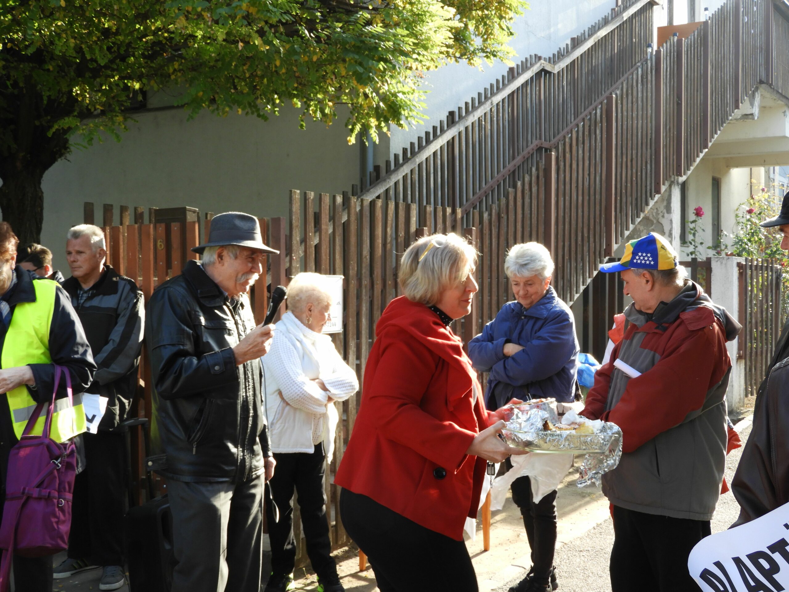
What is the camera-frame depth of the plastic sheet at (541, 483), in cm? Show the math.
Edges: (492, 481), (570, 467)
Real size across the line of sight ~ 35.0 cm
Size in the image = sqrt((570 - 492)**2 + (481 - 467)**2) = 79 px
Focal length ~ 760 px
Distance from the camera = focal length * real size / size in the image = 760 * 35.0 / 79 = 336.7 cm
